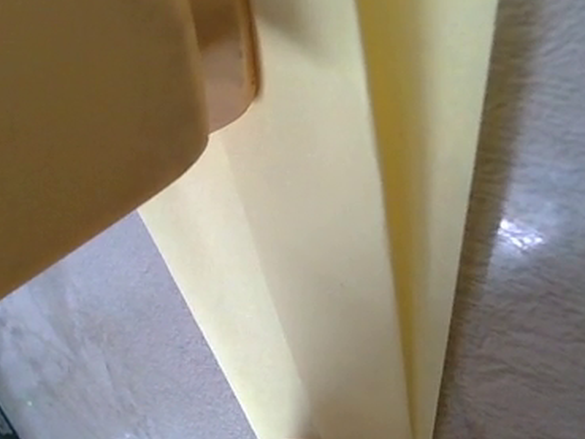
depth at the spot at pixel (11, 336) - 27 centimeters.
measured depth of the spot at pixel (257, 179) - 8 centimeters.
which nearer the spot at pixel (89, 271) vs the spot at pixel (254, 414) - The spot at pixel (254, 414).
